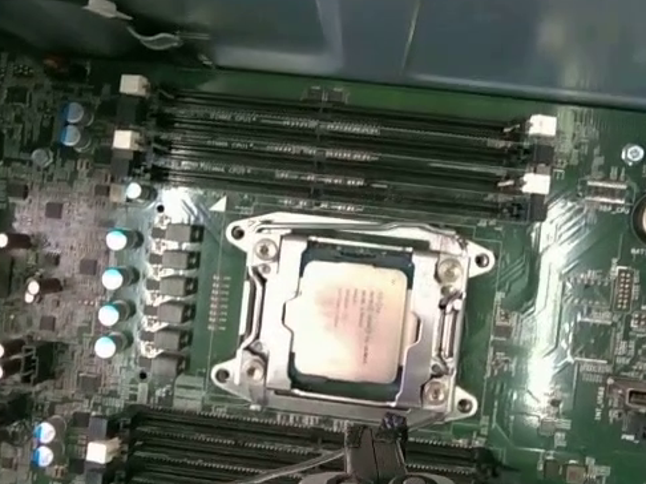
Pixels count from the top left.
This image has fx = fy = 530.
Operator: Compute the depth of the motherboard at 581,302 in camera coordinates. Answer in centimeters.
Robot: The motherboard at 581,302 sits about 19.8 cm away.
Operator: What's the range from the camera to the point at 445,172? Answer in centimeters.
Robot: Close to 19.9 cm.
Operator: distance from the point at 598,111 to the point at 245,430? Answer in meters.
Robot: They're about 0.184 m apart.
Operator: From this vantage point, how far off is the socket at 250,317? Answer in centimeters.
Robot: The camera is 20.3 cm from the socket at 250,317.
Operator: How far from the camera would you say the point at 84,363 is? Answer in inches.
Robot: About 8.4 in.
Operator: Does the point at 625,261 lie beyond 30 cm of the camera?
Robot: nope
